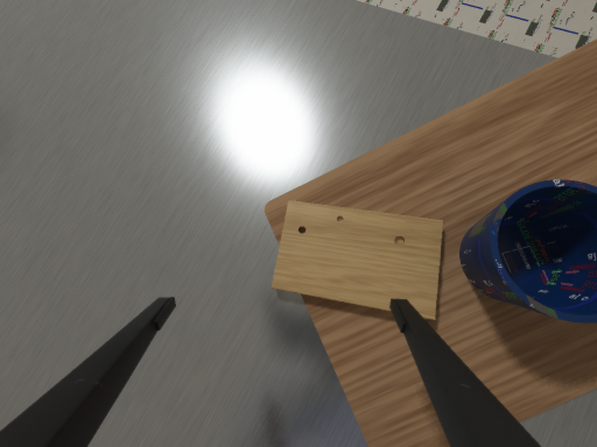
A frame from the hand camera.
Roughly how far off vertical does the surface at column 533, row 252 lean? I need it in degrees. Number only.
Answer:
90
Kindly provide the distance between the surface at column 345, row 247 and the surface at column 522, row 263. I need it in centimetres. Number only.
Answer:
11.9
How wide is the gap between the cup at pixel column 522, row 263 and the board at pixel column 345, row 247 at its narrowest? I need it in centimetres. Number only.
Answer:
1.4
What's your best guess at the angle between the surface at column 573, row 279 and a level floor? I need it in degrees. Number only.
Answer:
84
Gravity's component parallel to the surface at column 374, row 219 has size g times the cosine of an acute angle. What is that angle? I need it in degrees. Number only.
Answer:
90
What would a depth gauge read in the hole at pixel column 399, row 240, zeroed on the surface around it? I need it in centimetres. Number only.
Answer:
0.3
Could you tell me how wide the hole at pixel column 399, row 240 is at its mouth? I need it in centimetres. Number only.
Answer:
0.7
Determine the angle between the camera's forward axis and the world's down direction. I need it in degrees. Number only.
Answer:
15
